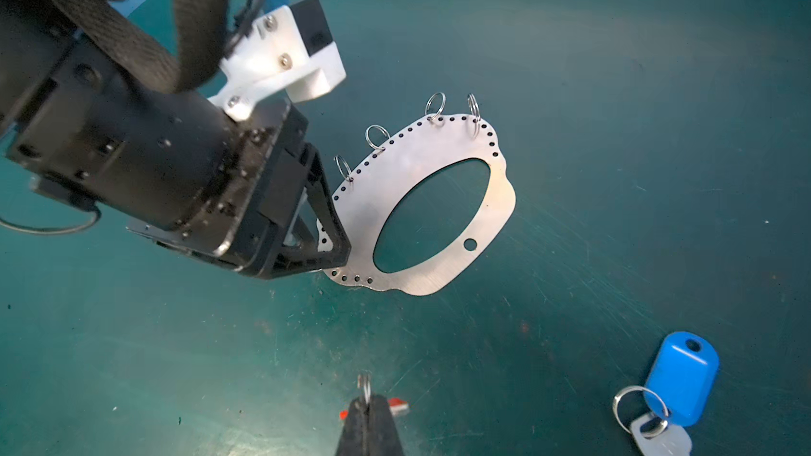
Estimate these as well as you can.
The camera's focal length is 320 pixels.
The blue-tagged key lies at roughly 167 millimetres from the camera.
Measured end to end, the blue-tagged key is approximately 42 millimetres.
